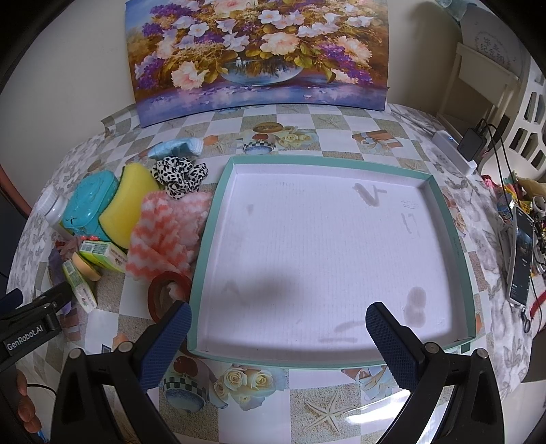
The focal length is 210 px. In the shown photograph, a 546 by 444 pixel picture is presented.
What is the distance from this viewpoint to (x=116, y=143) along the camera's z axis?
37.6 cm

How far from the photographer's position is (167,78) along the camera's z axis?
0.312m

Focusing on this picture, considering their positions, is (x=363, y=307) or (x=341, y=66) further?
(x=341, y=66)

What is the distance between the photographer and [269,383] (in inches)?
6.20

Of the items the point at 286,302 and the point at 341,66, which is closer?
the point at 286,302

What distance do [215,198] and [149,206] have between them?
7.4cm

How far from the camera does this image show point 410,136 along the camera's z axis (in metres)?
0.326

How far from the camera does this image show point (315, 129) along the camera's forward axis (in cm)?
32.5

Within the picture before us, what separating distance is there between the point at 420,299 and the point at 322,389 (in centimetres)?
13.9

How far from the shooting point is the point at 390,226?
8.94 inches

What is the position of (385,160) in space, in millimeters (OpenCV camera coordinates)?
(176, -129, 289)

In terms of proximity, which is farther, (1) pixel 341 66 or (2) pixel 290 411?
(1) pixel 341 66

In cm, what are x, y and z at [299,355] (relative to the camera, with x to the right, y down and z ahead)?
(2.0, 10.3, 16.8)

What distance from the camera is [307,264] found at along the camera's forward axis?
0.209m

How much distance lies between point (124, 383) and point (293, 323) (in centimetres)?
15.7

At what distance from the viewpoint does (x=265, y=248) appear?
0.717ft

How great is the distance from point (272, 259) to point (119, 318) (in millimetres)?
197

